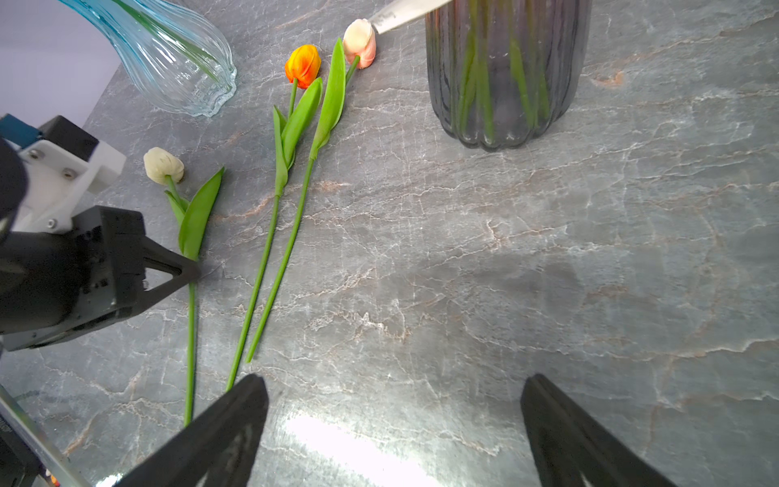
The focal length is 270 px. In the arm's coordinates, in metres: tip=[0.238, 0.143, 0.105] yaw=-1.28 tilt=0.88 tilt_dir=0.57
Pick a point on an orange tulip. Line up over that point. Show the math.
Orange tulip: pixel (301, 68)
Going straight down, the gripper lands at: (439, 373)
Gap right in the picture: about -0.127 m
Gap up in the picture: about 0.275 m
Picture right, in the arm's axes = (cos(yaw), sin(yaw)) = (cos(-1.28), sin(-1.28)) = (0.287, -0.958)
Picture up, in the arm's axes = (-sin(yaw), cos(yaw)) = (0.958, 0.287)
Move = gap right * picture right + gap up * picture up = -0.127 * (0.287, -0.958) + 0.275 * (0.958, 0.287) = (0.227, 0.201) m
Target = tip + move = (0.238, 0.143) + (0.227, 0.201) = (0.465, 0.344) m
Length of the move = sqrt(0.227^2 + 0.201^2) = 0.303 m
Lined up before moving (within 0.02 m)? 0.303 >= 0.02, so no
